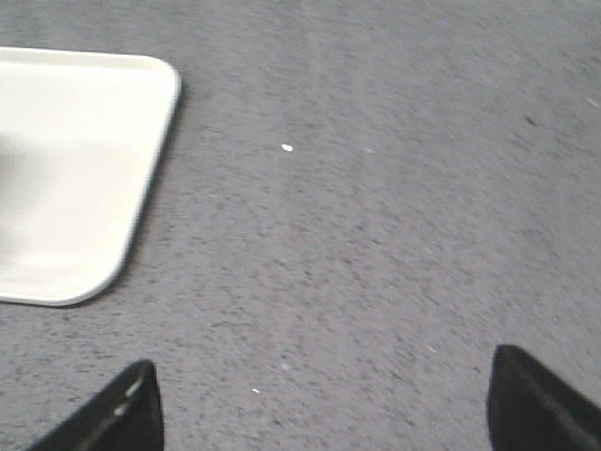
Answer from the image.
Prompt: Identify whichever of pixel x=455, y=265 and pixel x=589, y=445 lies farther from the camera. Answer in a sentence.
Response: Between pixel x=455, y=265 and pixel x=589, y=445, the one lying at greater depth is pixel x=455, y=265.

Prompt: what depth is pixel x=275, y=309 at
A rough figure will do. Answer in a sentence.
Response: The z-distance from the camera to pixel x=275, y=309 is 38cm.

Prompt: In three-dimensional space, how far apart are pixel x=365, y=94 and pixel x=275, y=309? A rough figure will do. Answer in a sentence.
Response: The vector from pixel x=365, y=94 to pixel x=275, y=309 has a length of 20cm.

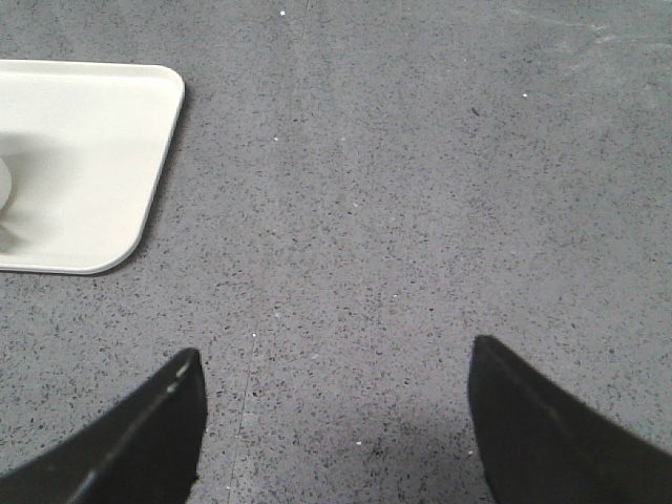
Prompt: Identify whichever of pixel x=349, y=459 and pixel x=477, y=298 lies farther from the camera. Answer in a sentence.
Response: Between pixel x=349, y=459 and pixel x=477, y=298, the one lying at greater depth is pixel x=477, y=298.

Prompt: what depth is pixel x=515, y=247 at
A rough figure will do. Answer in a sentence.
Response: The z-distance from the camera to pixel x=515, y=247 is 39cm.

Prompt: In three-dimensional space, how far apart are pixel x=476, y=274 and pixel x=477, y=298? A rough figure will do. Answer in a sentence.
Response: The vector from pixel x=476, y=274 to pixel x=477, y=298 has a length of 2cm.

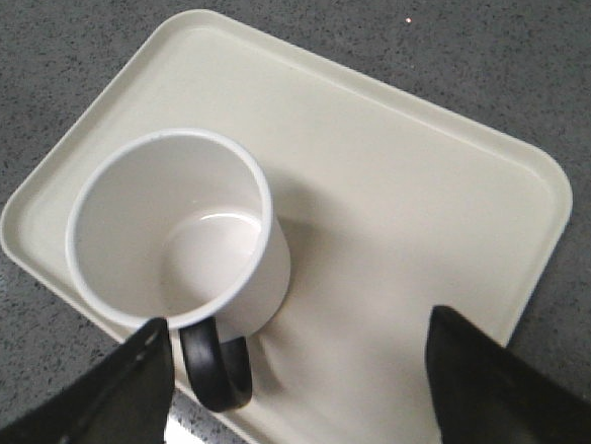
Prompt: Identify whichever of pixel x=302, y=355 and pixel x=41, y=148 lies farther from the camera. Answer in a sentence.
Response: Between pixel x=302, y=355 and pixel x=41, y=148, the one lying at greater depth is pixel x=41, y=148.

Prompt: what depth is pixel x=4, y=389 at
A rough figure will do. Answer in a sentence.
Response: The z-distance from the camera to pixel x=4, y=389 is 29cm.

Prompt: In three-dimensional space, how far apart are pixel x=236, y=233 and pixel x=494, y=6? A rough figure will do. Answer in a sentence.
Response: The vector from pixel x=236, y=233 to pixel x=494, y=6 has a length of 24cm.

